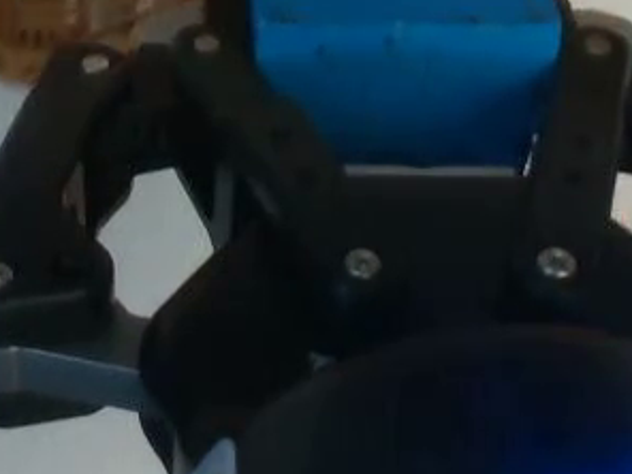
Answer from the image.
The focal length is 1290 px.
- How much distance separates the camera from pixel <114, 118>?
- 18.3 centimetres
- What's the range from the camera to pixel <613, 445>?
- 11.5 centimetres
- Pixel <208, 306> and pixel <122, 11>: which of them is farther from the lens?
- pixel <122, 11>
- Given pixel <159, 235> and pixel <22, 364>, return the one closer to the camera.
- pixel <22, 364>
- Distance of pixel <54, 116> from the lens?
- 17.6 centimetres
- Distance, pixel <114, 118> to pixel <122, 11>?
- 18.0 centimetres
